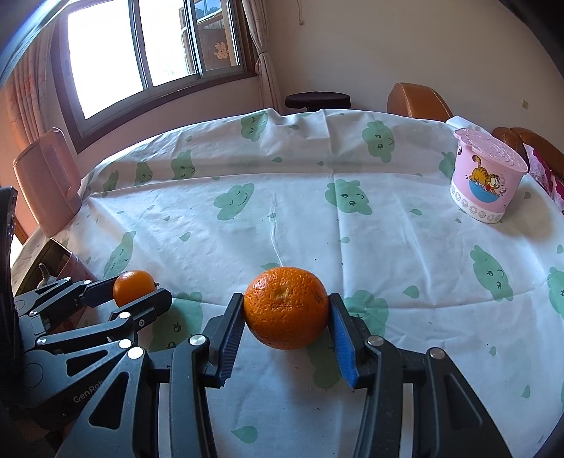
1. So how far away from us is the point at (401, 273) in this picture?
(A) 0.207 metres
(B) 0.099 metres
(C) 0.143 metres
(C) 0.143 metres
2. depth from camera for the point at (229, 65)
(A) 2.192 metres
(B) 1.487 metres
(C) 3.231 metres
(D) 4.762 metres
(B) 1.487 metres
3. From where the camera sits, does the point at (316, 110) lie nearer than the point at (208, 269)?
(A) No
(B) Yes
(A) No
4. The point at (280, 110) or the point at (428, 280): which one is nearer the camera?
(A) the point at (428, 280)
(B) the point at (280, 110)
(A) the point at (428, 280)
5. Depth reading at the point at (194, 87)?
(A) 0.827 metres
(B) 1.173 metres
(B) 1.173 metres
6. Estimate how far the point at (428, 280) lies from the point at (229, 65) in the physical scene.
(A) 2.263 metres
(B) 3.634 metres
(A) 2.263 metres
